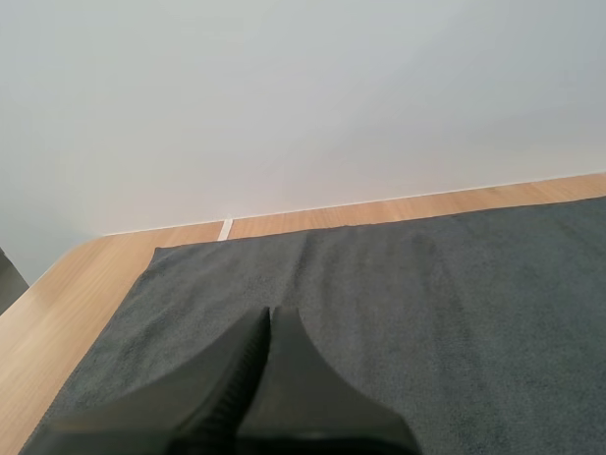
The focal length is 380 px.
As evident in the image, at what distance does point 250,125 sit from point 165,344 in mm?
254

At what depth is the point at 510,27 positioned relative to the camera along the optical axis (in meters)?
0.379

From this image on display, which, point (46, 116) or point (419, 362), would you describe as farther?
point (46, 116)

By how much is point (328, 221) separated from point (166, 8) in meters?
0.282

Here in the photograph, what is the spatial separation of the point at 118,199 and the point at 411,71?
1.285 feet

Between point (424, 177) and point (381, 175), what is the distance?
54mm

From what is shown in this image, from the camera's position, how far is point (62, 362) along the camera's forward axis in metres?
0.329

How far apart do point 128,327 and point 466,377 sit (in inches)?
11.19

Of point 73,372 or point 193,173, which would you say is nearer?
point 73,372

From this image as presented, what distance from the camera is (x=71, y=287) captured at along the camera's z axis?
16.94 inches

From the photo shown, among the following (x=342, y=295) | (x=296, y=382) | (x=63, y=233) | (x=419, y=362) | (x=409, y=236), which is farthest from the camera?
(x=63, y=233)

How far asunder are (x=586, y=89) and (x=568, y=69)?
35 mm

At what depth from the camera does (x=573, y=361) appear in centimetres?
24.2

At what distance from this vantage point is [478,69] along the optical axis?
1.315 ft

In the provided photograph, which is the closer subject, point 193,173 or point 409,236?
point 409,236

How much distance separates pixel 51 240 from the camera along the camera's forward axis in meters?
0.537

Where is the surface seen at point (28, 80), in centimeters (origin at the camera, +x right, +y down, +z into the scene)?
(-30.2, -16.3, 42.5)

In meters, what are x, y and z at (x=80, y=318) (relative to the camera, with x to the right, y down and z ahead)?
(-0.218, 0.090, 0.377)

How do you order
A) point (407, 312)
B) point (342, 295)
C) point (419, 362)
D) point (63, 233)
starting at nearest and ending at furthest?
1. point (419, 362)
2. point (407, 312)
3. point (342, 295)
4. point (63, 233)

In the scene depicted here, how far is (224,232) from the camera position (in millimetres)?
481

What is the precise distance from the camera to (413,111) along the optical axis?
1.401 ft

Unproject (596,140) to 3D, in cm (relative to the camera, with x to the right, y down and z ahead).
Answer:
(34.5, -10.3, 43.4)

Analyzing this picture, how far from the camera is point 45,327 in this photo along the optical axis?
0.375 meters
